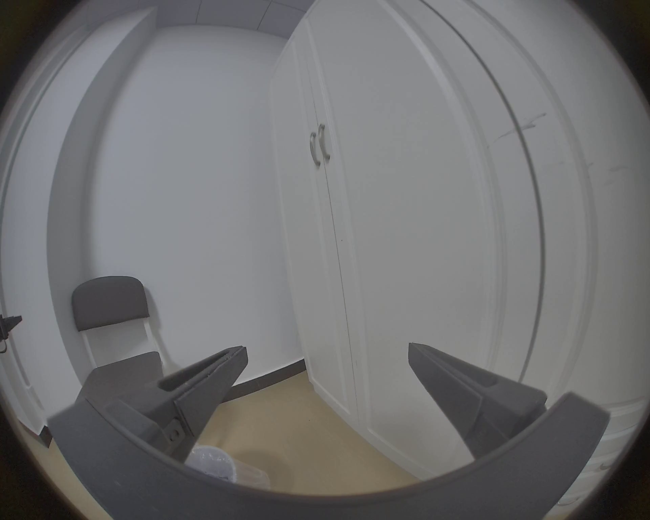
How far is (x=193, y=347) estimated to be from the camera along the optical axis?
27.81 inches

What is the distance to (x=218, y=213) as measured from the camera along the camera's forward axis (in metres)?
0.79

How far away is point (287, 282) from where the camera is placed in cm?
100.2

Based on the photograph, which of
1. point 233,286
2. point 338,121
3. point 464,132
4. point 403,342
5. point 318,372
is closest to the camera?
point 464,132

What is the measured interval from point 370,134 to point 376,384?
0.59 m

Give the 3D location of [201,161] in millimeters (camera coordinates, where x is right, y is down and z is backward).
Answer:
(-652, -529, -724)

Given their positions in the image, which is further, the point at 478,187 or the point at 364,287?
the point at 364,287

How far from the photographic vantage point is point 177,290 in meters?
0.68

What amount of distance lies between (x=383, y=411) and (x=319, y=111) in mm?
866

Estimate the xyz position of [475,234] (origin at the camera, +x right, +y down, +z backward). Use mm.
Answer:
(200, -37, -186)

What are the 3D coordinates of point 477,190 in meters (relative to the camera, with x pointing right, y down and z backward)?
(0.198, -0.092, -0.173)

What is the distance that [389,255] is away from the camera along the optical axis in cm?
31.9

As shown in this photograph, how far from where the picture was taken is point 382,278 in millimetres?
342

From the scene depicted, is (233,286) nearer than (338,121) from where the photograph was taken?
No

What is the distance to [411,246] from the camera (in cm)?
27.6

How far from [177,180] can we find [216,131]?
14.34 inches

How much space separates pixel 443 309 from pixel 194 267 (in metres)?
0.96

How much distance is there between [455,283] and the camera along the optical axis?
22.0 cm

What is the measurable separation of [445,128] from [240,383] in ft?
4.21

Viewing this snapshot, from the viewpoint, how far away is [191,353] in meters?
0.70

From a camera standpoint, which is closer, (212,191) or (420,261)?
(420,261)

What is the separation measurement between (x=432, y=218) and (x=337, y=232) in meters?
0.24

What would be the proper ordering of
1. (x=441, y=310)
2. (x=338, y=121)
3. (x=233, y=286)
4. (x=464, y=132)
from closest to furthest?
1. (x=464, y=132)
2. (x=441, y=310)
3. (x=338, y=121)
4. (x=233, y=286)
